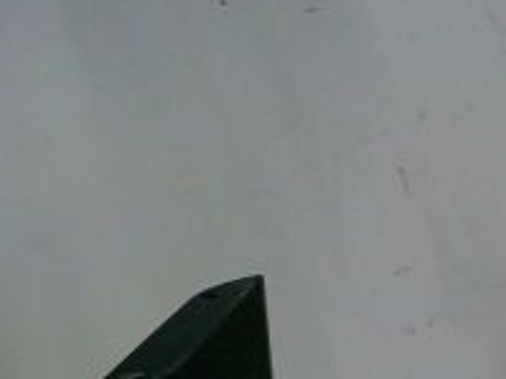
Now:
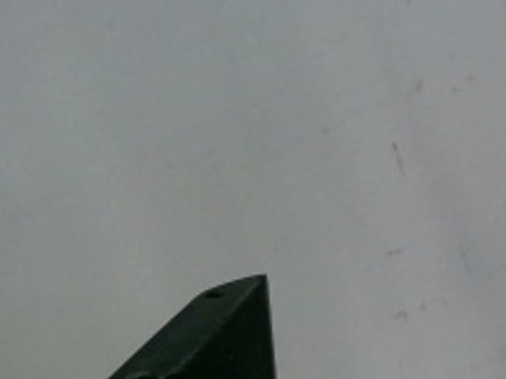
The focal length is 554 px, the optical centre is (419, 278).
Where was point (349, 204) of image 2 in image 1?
[359, 226]
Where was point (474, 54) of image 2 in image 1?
[474, 85]
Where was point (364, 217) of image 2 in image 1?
[373, 238]
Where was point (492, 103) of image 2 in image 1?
[491, 129]
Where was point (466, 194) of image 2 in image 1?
[469, 214]
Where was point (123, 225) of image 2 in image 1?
[142, 249]
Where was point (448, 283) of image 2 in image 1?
[454, 299]
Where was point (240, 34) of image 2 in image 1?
[255, 69]
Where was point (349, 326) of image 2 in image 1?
[360, 342]
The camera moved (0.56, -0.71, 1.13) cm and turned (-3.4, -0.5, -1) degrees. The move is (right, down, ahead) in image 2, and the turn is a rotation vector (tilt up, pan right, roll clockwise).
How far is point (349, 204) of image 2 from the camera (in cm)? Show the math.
Same point in image 1: (359, 226)
Lens distortion: small
Without the rotation = (359, 226) rotated by (3.4, 0.5, 1) degrees = (365, 192)
Disparity in x = 365 - 349 = 16 px
Pixels from centre = 365 - 419 = -54 px
Depth = (focal length · move right - pixels from centre · move ahead) / disparity = (554 · 0.56 - (-54) · 1.13) / 16 = (310.24 - (-61.02)) / 16 = 371.26 / 16 = 23.2 cm
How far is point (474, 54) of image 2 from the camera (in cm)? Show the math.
Same point in image 1: (474, 85)
Lens distortion: small
Without the rotation = (474, 85) rotated by (3.4, 0.5, 1) degrees = (484, 48)
Disparity in x = 484 - 474 = 10 px
Pixels from centre = 484 - 419 = 65 px
Depth = (focal length · move right - pixels from centre · move ahead) / disparity = (554 · 0.56 - 65 · 1.13) / 10 = (310.24 - 73.45) / 10 = 236.79 / 10 = 23.7 cm
